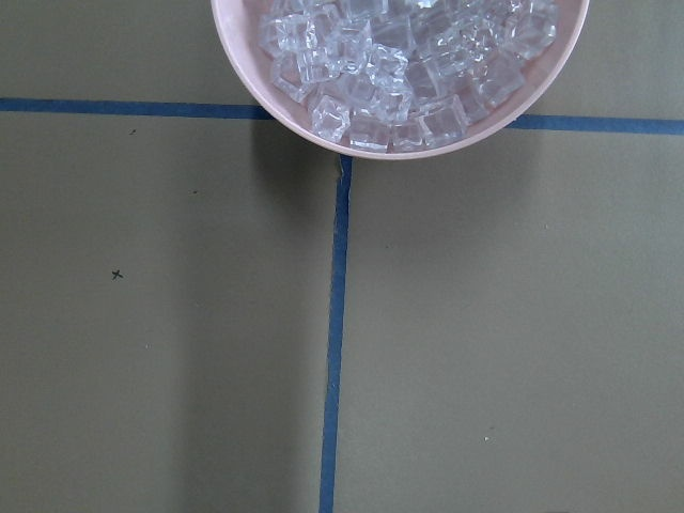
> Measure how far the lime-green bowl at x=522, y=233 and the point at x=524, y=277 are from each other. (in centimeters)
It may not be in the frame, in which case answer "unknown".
unknown
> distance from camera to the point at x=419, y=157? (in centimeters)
26.5cm
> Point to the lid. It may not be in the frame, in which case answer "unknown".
unknown
